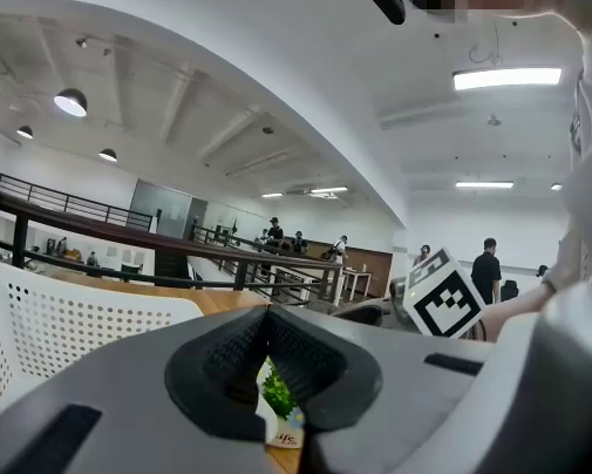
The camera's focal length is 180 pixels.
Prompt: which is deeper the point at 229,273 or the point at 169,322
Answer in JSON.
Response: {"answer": "point at 229,273"}

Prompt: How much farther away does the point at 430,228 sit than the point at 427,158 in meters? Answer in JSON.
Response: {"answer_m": 1.11}

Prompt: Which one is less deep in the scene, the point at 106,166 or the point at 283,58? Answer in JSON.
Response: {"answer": "point at 283,58"}

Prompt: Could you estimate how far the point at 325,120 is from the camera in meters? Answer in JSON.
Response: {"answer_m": 1.55}

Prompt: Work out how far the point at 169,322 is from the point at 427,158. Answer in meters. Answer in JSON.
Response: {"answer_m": 4.70}

